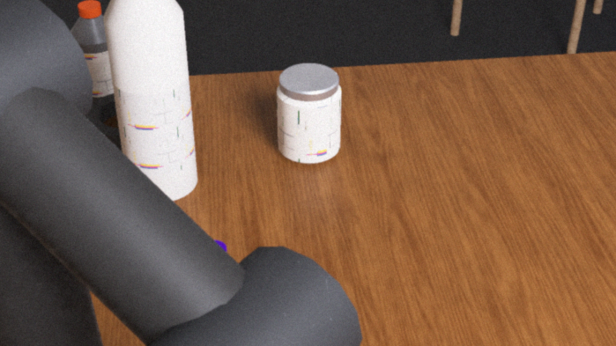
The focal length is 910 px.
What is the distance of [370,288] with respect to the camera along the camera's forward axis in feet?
3.29

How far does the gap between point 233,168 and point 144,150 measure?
0.14 meters

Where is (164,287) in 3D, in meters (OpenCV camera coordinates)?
(-0.080, 0.064, 0.509)

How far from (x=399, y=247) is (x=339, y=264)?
3.00 inches

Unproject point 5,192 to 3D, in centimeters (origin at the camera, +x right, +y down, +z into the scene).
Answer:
(-17.4, 1.1, 52.9)

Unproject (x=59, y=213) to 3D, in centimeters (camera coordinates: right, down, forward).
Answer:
(-14.0, 2.3, 51.7)

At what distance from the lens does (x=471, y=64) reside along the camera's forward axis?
1405 millimetres

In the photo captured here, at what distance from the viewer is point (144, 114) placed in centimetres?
105.0

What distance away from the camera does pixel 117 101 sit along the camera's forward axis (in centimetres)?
106.1

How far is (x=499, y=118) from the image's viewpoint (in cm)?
128.1

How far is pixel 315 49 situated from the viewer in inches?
112.98

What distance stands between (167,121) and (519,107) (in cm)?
52.8

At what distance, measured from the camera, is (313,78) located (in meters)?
1.15

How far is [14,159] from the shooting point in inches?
20.51

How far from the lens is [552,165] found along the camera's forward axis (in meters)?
1.19

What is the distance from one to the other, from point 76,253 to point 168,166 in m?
0.58

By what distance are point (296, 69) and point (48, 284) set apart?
619 millimetres
